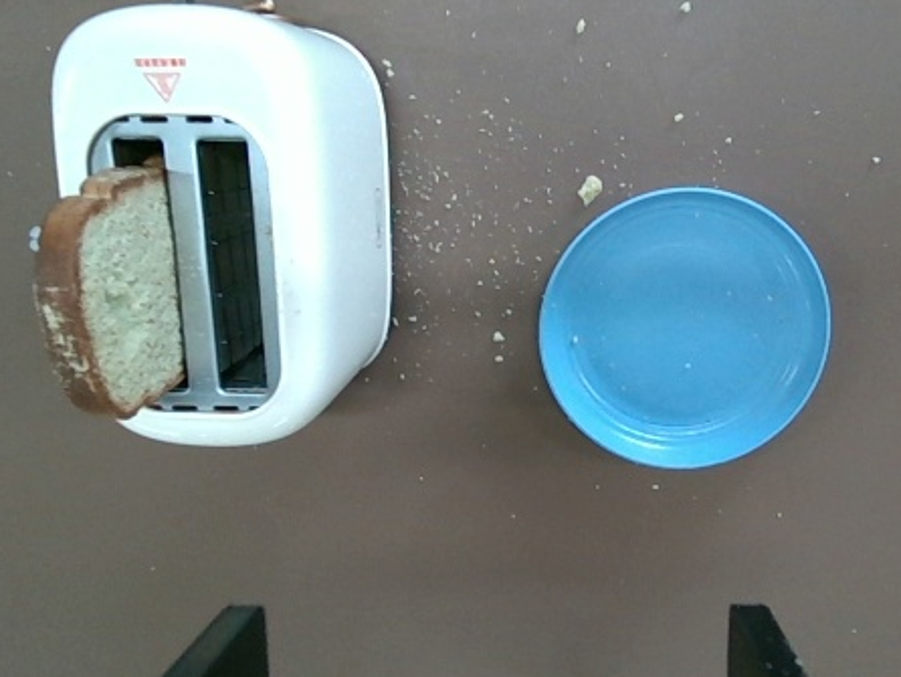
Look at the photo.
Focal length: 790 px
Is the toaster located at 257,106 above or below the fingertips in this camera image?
In the camera image, the toaster located at 257,106 is above the fingertips.
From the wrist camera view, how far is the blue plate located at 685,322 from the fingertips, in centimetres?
The gap between the jaw tips and the blue plate located at 685,322 is about 40.2 cm.
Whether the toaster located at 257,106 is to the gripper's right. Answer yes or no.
No
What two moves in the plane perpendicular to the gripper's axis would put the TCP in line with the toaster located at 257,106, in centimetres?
Aligning the claw with the toaster located at 257,106 in the end effector's frame takes 12.8 cm to the left and 14.7 cm up.
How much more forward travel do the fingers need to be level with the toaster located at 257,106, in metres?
Only counting the approach direction, the toaster located at 257,106 is forward of the fingertip plane by 0.216 m.
